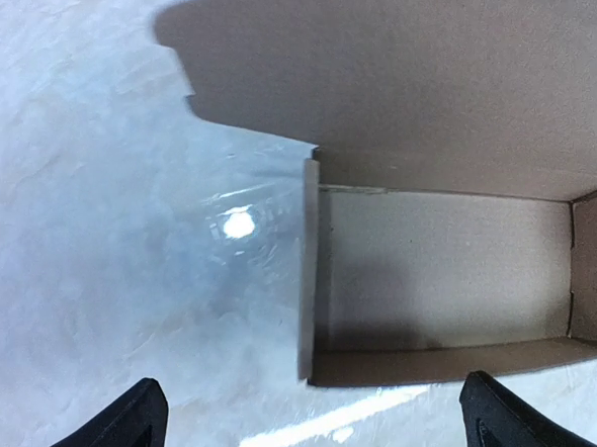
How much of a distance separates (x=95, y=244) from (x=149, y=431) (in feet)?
0.461

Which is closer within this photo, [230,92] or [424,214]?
[230,92]

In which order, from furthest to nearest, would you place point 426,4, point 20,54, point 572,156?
point 20,54 > point 572,156 > point 426,4

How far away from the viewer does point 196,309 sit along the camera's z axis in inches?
7.35

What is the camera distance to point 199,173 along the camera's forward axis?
194 millimetres

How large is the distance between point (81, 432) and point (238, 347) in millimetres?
126

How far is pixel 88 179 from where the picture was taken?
0.638 ft

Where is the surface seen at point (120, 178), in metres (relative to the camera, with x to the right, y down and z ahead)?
(-0.106, -0.027, 0.194)

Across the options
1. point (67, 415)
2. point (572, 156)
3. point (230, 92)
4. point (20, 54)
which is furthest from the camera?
point (20, 54)

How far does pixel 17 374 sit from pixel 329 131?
25.7 centimetres

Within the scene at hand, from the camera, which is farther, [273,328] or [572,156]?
[273,328]

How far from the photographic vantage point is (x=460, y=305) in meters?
0.186

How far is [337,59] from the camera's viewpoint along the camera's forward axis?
86 mm

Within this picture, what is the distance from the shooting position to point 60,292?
18.7cm

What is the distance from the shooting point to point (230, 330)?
18.5cm

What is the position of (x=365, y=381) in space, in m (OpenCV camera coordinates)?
(0.029, 0.068, 0.142)

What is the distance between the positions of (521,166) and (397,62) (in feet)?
0.326

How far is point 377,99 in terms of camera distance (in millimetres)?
105

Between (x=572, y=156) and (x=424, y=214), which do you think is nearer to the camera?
(x=572, y=156)

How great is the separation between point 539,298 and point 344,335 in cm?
12.7

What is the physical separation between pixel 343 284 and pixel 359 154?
7.4 centimetres

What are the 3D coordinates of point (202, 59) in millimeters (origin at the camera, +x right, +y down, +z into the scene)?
(-26, -45, 88)

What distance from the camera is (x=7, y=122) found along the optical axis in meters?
0.200
